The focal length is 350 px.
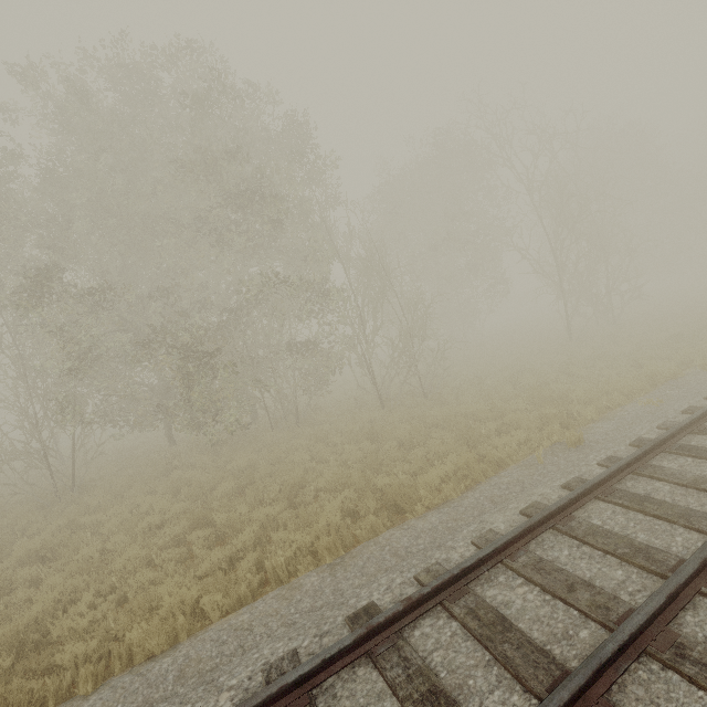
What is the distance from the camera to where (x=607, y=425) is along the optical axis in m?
8.09

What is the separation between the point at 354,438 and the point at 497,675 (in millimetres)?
8808

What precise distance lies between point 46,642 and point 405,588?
627cm

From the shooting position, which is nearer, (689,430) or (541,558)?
(541,558)

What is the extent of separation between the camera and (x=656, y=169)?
31.5 m

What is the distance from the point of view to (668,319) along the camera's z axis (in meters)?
20.7

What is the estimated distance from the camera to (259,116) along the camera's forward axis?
15.7 metres

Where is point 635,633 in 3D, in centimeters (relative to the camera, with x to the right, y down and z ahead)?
(244, 242, 305)

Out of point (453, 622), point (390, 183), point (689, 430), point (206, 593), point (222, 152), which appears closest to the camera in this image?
point (453, 622)

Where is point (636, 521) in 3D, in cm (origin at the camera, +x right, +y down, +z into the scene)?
(371, 221, 463)

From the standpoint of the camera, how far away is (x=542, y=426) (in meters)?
9.32

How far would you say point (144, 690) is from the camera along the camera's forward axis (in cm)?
404

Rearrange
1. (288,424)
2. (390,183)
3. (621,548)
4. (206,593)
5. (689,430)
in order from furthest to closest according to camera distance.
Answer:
(390,183), (288,424), (689,430), (206,593), (621,548)

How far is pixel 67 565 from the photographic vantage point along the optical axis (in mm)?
8211

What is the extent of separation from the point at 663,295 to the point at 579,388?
28413mm

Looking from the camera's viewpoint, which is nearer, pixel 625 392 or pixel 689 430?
pixel 689 430

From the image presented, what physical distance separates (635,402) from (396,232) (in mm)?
20597

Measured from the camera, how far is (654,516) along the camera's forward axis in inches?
182

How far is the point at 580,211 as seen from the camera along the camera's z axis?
18.4 m

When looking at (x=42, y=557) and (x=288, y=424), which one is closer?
(x=42, y=557)

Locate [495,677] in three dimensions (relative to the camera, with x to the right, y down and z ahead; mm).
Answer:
(1270, 2900, 3162)

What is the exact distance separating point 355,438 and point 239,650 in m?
7.75
